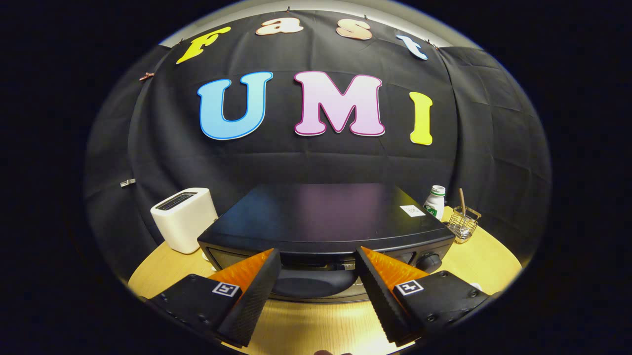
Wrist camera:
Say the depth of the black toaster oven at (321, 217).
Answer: 20.7 cm.
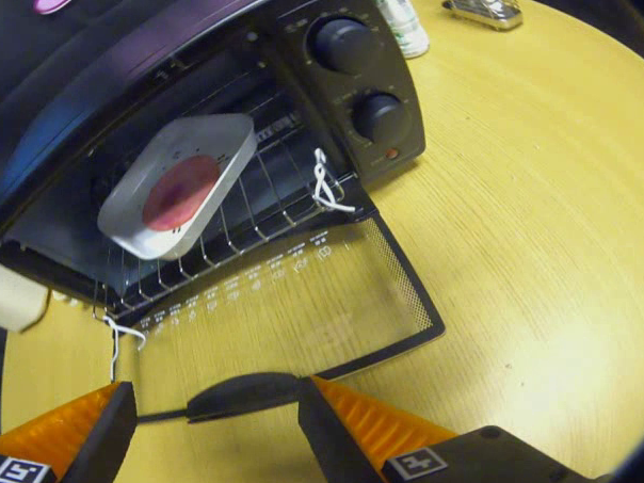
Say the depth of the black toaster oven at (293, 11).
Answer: 13.8 cm.
